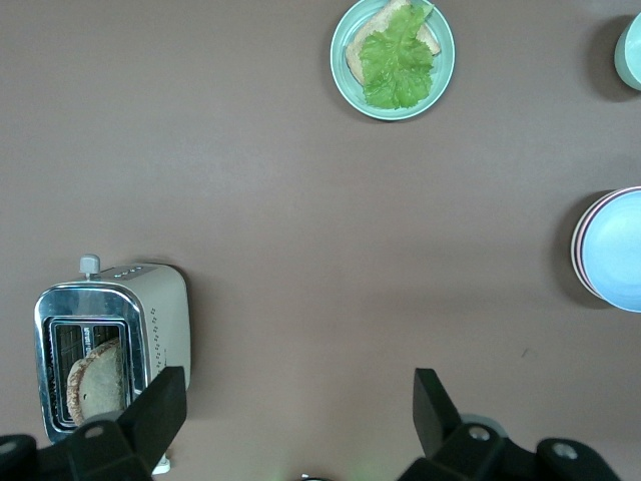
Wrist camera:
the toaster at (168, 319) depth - 60.1 centimeters
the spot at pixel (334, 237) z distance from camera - 67.1 centimeters
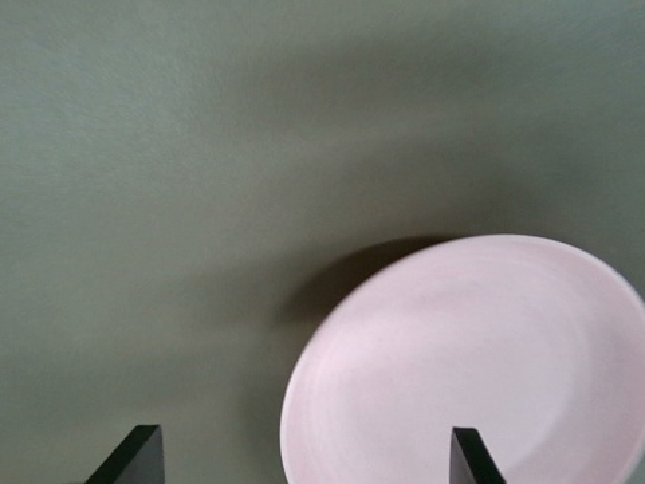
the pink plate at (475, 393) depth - 28.0 centimeters
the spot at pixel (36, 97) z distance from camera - 22.4 centimeters
